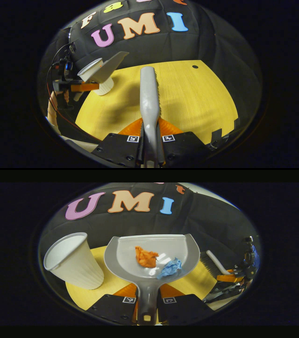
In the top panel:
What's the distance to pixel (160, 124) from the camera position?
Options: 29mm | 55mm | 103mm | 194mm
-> 103mm
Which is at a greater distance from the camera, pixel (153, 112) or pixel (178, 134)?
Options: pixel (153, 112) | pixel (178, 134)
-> pixel (153, 112)
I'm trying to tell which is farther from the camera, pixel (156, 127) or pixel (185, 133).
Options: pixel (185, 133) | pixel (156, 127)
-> pixel (156, 127)
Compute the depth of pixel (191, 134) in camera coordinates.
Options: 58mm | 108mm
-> 58mm
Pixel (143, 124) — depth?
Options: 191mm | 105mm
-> 105mm
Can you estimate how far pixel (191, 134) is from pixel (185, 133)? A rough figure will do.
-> 9mm.
